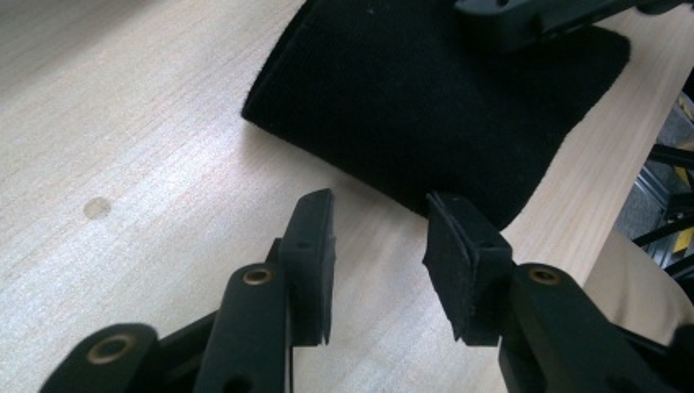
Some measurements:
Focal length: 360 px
Seen from the camera, point 518,194 lies at a depth of 3.8 inches.
Seen from the camera, point 429,290 lies at a depth of 5.0 inches.
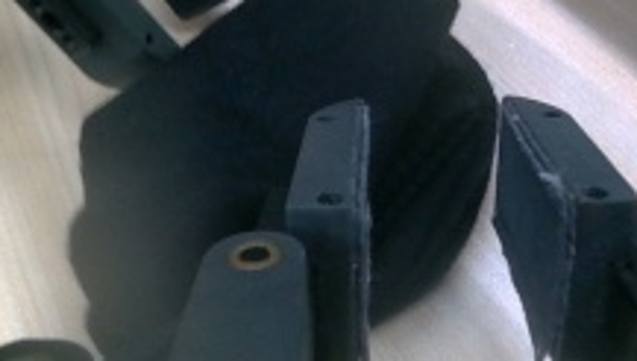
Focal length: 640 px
Seen from the camera, point 309,218 lies at a depth of 2.7 inches.
Seen from the camera, point 565,68 lies at a depth of 6.4 inches.
